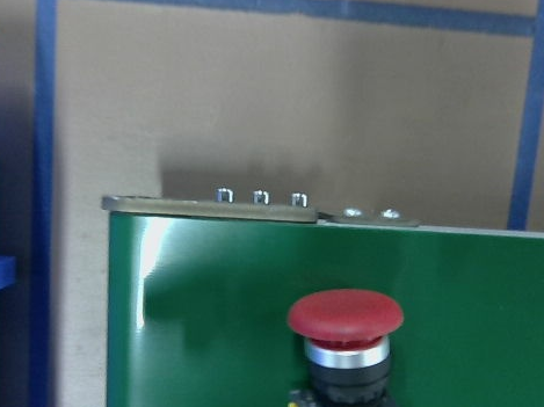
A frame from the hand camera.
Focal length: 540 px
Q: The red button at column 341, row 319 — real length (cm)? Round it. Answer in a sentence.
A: The true length of the red button at column 341, row 319, not its pixel size, is 4 centimeters.
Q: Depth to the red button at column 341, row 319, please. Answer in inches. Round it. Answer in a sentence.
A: The red button at column 341, row 319 appears at a camera distance of 8 inches.
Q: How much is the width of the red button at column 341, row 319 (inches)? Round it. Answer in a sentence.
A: The red button at column 341, row 319 is approximately 1 inch in width.
